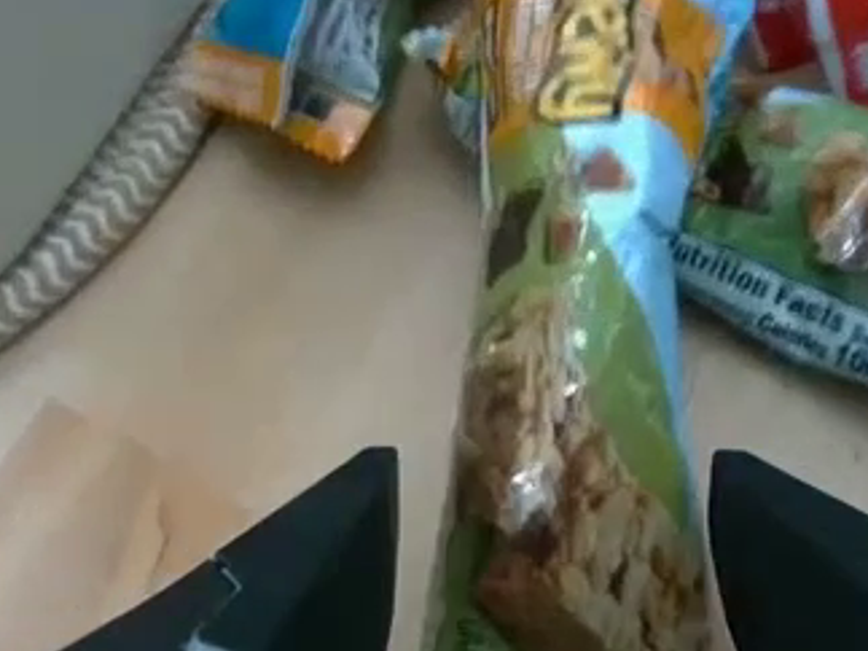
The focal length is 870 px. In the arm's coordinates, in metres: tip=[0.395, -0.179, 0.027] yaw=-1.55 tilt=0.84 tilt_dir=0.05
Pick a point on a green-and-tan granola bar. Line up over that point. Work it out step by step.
Green-and-tan granola bar: at (581, 380)
Going straight down, the gripper lands at: (555, 485)
Error right in the picture: about 0.003 m
Error up in the picture: about 0.008 m
Picture right, in the arm's axes = (cos(yaw), sin(yaw)) = (cos(-1.55), sin(-1.55)) = (0.021, -1.000)
Picture up, in the arm's axes = (-sin(yaw), cos(yaw)) = (1.000, 0.021)
Move = error right * picture right + error up * picture up = 0.003 * (0.021, -1.000) + 0.008 * (1.000, 0.021) = (0.008, -0.003) m
New position = tip + move = (0.395, -0.179) + (0.008, -0.003) = (0.403, -0.182) m
Distance to move = sqrt(0.008^2 + (-0.003)^2) = 0.009 m
Lined up already (within 0.02 m)? 0.009 < 0.02, so yes
